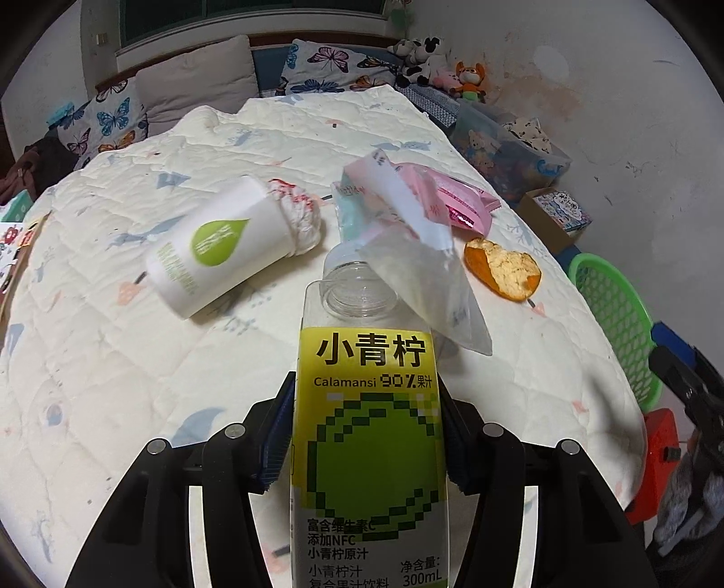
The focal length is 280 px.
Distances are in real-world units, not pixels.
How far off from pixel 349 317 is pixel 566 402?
0.622 ft

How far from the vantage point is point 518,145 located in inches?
26.78

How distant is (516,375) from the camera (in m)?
0.173

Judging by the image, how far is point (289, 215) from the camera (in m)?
0.167

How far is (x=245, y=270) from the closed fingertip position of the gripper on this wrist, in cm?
9.0

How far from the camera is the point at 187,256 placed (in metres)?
0.125

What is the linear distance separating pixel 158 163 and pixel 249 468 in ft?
1.263

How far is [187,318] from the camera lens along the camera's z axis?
0.147 meters

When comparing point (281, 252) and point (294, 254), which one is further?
point (294, 254)

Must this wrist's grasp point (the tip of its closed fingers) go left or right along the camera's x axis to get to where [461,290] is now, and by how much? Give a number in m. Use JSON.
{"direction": "right", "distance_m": 0.041}

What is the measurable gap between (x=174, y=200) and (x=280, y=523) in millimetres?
289

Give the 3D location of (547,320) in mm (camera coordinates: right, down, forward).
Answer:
(163, 10, 204)

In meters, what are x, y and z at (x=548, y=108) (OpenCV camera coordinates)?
(0.750, -0.796, 0.702)

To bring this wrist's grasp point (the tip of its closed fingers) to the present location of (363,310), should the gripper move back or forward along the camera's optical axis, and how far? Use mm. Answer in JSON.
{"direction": "back", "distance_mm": 24}

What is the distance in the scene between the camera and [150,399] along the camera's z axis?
5.11 inches

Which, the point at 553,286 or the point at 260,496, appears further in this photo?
the point at 553,286

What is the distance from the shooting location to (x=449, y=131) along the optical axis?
992 mm

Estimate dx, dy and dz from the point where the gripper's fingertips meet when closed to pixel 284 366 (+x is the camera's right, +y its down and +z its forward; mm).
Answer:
(-44, -1, 26)

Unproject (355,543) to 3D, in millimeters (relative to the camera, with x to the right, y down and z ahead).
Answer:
(-2, 70, 61)

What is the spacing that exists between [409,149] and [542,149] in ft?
2.488

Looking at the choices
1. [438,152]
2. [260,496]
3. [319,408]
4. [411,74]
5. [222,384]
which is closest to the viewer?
[319,408]

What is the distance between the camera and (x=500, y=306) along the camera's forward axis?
0.203m

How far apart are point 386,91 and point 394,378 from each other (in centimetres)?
54.8

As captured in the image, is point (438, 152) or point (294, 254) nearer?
point (294, 254)

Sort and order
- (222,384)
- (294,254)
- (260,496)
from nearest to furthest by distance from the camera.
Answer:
(260,496), (222,384), (294,254)

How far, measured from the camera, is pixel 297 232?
0.562 feet
